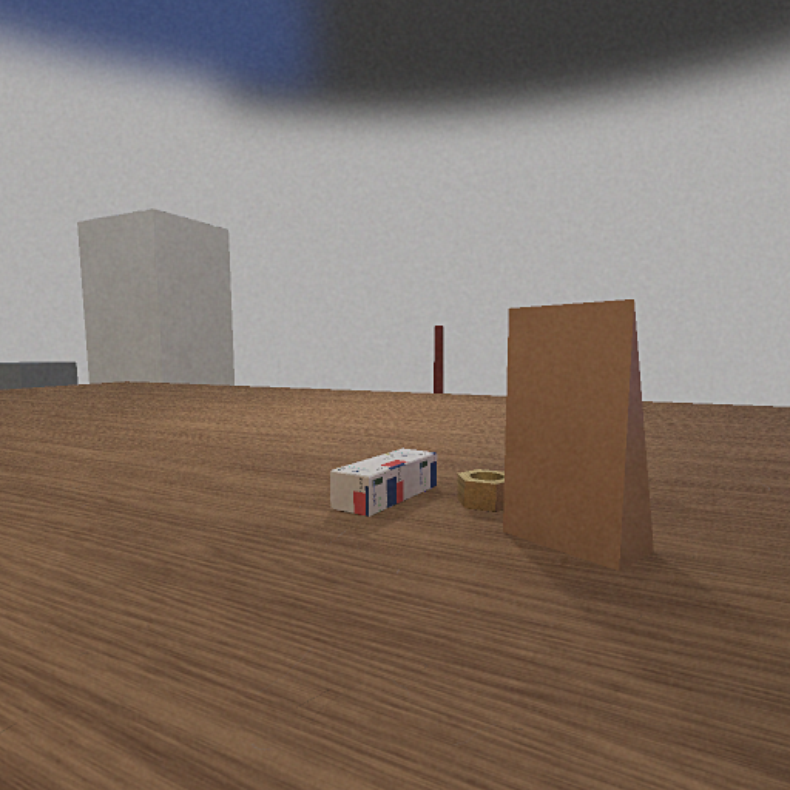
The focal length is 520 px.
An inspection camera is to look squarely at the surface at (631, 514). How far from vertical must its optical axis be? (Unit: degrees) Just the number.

90

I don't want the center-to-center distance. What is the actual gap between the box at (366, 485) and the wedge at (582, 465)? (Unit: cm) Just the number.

7.1

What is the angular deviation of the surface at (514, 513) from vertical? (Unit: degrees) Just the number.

0

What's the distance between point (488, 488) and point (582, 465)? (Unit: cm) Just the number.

7.9

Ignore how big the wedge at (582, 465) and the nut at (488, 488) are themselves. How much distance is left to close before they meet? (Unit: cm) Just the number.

2.3

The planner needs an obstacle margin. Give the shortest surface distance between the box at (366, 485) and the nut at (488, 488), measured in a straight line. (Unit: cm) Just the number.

2.6

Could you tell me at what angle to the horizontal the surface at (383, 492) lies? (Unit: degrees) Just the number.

90

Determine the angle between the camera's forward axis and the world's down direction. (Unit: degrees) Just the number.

85

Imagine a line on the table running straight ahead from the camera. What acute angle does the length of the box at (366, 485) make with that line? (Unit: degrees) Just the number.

33

